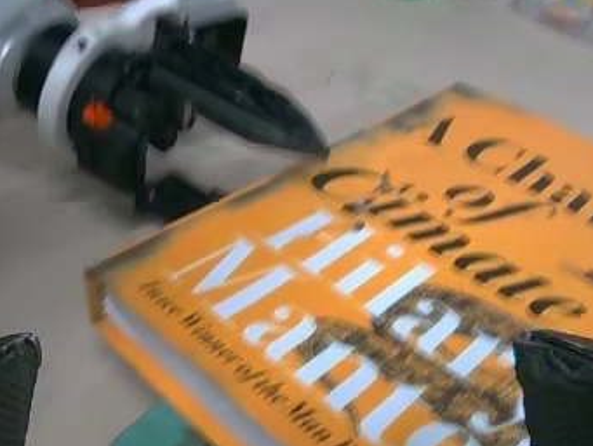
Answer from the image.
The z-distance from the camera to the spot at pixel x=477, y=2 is 65 cm.
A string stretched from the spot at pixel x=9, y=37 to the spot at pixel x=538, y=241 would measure 25 cm.
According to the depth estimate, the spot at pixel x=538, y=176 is 33 cm from the camera.
